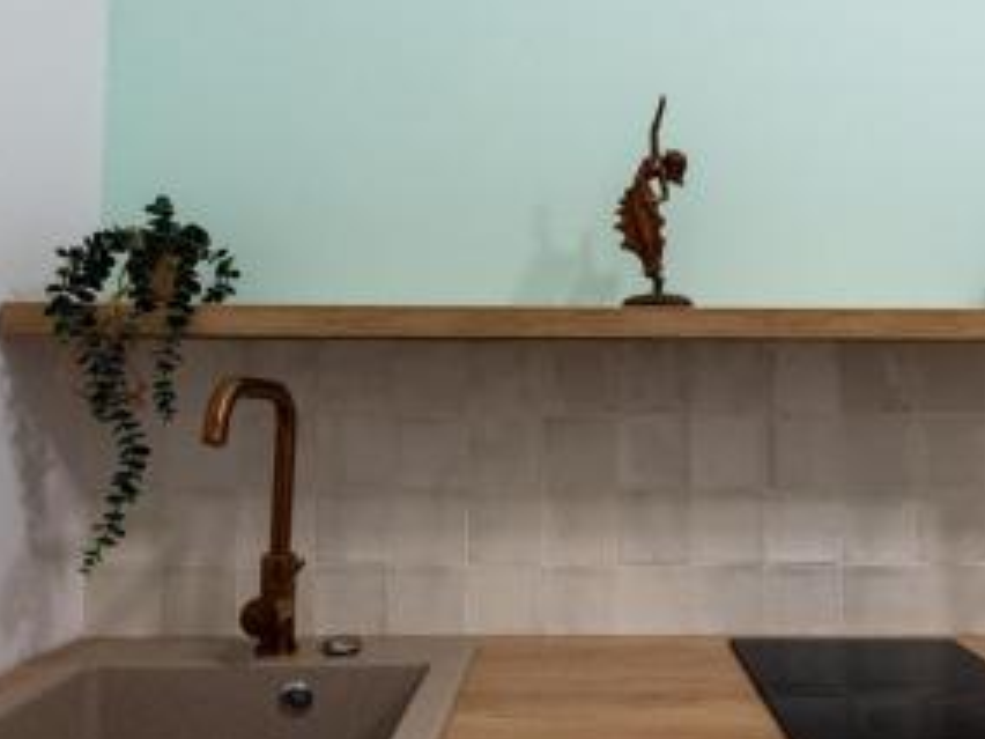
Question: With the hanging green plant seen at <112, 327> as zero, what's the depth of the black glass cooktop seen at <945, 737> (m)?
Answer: -0.25 m.

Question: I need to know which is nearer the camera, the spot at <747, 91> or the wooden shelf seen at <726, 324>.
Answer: The wooden shelf seen at <726, 324>.

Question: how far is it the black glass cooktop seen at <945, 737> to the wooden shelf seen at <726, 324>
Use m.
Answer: 0.50 m.

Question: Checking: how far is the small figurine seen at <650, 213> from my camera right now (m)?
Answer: 1.50 m.

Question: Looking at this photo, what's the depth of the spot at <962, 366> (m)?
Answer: 1.60 m.

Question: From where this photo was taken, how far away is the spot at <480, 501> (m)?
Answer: 1.58 m.

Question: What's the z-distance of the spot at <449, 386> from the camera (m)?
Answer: 1.59 m.

